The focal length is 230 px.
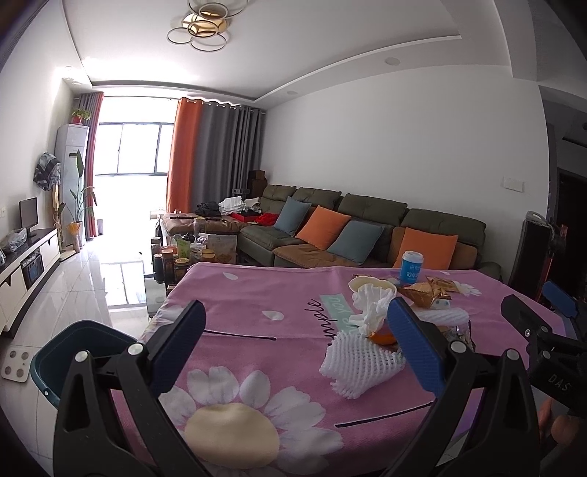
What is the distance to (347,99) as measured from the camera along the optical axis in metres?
2.401

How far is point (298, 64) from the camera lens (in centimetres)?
219.2

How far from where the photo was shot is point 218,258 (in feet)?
3.845

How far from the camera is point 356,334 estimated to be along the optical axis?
1.008ft

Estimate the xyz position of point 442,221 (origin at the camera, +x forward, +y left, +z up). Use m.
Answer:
(1.472, -1.123, 0.125)

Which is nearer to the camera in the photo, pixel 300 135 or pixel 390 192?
pixel 390 192

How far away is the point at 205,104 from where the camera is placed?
319.4 centimetres

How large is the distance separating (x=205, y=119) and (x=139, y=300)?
310.5 cm

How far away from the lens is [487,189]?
50.88 inches

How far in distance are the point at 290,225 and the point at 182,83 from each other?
2.774m

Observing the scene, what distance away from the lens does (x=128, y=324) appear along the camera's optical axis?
45.95 inches

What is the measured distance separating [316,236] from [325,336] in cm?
182.6

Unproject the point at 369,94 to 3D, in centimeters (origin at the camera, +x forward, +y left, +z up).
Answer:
(213.2, -84.8, 165.1)

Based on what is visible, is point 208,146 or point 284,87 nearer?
point 284,87

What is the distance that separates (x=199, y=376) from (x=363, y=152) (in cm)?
249.9

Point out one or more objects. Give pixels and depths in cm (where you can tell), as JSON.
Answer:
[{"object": "foam net", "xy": [360, 363]}, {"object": "white scale", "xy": [17, 363]}, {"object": "green sofa", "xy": [368, 217], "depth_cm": 196.1}, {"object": "teal bin", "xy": [73, 349]}]

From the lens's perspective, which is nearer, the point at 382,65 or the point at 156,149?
the point at 382,65

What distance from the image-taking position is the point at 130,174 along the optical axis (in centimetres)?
316.0
